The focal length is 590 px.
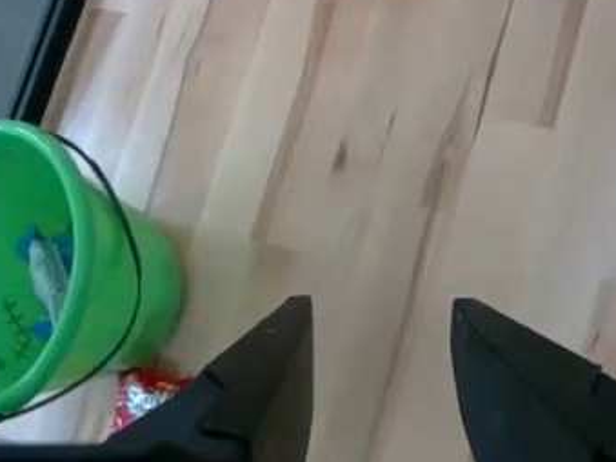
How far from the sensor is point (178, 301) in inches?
16.18

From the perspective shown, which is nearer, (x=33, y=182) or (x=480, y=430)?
(x=480, y=430)

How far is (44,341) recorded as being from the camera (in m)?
0.422

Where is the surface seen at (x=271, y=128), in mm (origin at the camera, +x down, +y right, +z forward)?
(-73, -25, 417)

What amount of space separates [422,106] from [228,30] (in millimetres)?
169

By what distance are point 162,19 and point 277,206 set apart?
19.5 cm

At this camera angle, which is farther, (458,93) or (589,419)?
(458,93)

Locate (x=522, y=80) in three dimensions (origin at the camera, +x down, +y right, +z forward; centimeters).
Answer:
(-9.2, 13.2, 35.5)

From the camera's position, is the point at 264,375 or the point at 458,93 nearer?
the point at 264,375

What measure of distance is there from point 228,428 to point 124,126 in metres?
0.443

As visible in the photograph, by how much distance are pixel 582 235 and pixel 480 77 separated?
0.382 feet

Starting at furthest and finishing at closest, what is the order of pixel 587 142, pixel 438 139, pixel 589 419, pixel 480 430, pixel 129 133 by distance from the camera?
1. pixel 129 133
2. pixel 438 139
3. pixel 587 142
4. pixel 480 430
5. pixel 589 419

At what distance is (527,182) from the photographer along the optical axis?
34.3 centimetres

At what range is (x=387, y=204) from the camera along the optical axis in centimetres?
37.4

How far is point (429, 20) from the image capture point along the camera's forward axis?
38.6 centimetres

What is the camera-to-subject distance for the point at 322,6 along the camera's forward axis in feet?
1.378

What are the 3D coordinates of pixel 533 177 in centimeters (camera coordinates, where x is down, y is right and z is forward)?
(-3.2, 13.3, 34.2)

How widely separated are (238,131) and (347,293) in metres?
0.145

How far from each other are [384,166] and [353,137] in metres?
0.031

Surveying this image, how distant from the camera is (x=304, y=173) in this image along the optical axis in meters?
0.401

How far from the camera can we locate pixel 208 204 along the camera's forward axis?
42.6cm

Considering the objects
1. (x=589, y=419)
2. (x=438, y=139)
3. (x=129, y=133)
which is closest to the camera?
(x=589, y=419)

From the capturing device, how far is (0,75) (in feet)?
5.939
